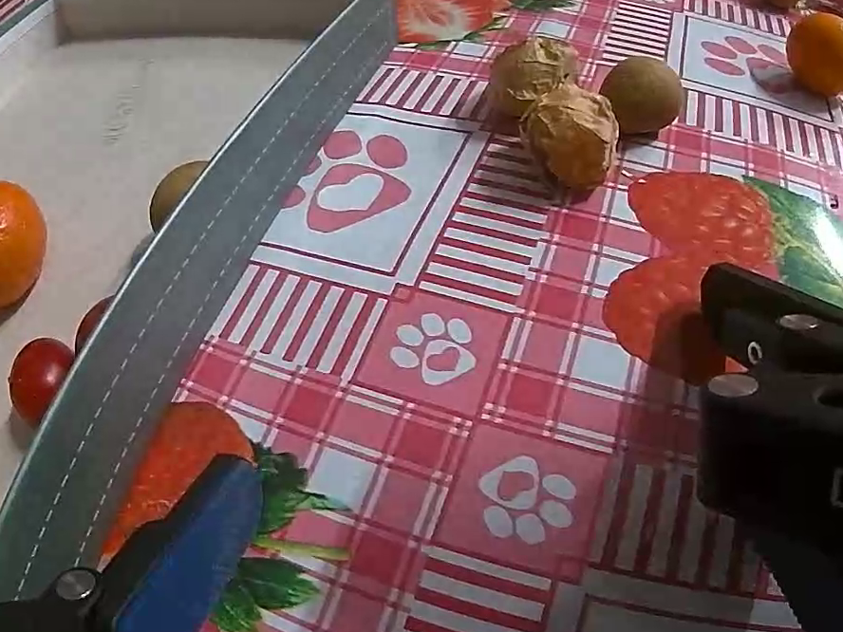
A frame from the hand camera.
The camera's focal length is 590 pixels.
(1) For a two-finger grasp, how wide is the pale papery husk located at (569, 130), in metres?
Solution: 0.027 metres
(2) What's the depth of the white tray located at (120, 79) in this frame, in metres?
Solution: 0.199 metres
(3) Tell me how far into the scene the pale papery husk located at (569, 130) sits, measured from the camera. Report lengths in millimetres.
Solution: 148 millimetres
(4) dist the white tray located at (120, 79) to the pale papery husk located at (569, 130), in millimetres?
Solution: 194 millimetres
